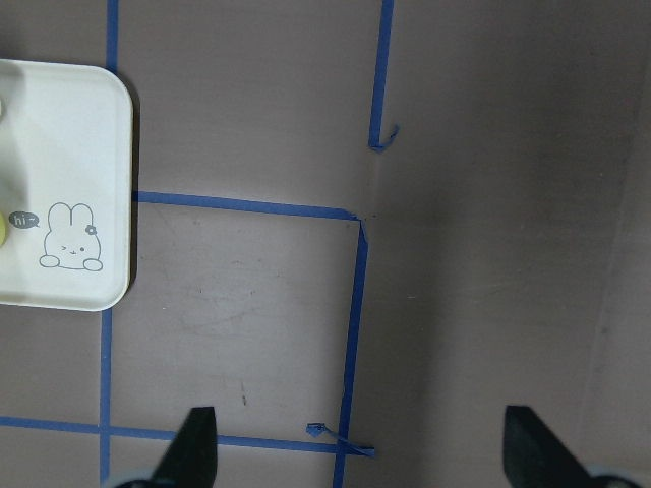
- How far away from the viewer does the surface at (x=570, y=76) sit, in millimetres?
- It's about 425 millimetres away.
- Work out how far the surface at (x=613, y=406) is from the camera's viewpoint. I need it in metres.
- Roughly 0.477 metres.
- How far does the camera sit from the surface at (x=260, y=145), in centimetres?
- I'd say 43.4 centimetres.
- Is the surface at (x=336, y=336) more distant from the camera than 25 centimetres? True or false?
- True.
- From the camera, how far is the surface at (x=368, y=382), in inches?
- Close to 18.6 inches.
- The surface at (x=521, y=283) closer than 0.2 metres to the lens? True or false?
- False.
